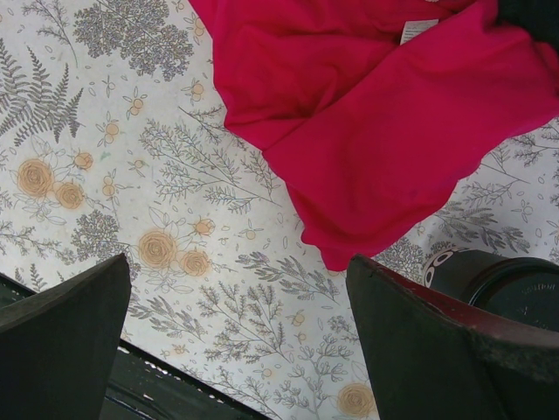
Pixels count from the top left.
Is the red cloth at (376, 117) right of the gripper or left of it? Compared with the jaws, the red cloth at (376, 117) is off to the right.
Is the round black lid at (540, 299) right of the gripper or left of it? Compared with the jaws, the round black lid at (540, 299) is off to the right.
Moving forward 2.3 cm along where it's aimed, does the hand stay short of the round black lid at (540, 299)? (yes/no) yes
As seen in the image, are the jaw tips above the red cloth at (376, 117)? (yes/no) No.
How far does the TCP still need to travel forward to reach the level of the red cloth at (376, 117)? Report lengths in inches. To be level with the red cloth at (376, 117), the gripper must still advance 7.4 in.
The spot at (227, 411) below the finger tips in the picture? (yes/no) Yes.
